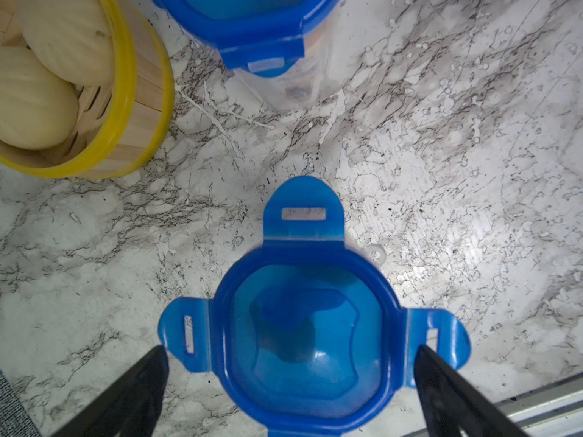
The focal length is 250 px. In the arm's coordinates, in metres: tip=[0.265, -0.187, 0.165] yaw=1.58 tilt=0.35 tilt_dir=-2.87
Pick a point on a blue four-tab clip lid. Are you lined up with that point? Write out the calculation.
Blue four-tab clip lid: at (306, 317)
Going straight down, the gripper lands at: (286, 348)
Error right in the picture ≈ 0.008 m
Error up in the picture ≈ 0.013 m
Picture right, in the arm's axes = (cos(yaw), sin(yaw)) = (cos(1.58), sin(1.58)) = (-0.009, 1.000)
Picture up, in the arm's axes = (-sin(yaw), cos(yaw)) = (-1.000, -0.009)
Move = error right * picture right + error up * picture up = 0.008 * (-0.009, 1.000) + 0.013 * (-1.000, -0.009) = (-0.013, 0.008) m
New position = tip + move = (0.265, -0.187) + (-0.013, 0.008) = (0.252, -0.179) m
Length of the move = sqrt((-0.013)^2 + 0.008^2) = 0.015 m
Lined up (within 0.02 m)? 0.015 < 0.02, so yes
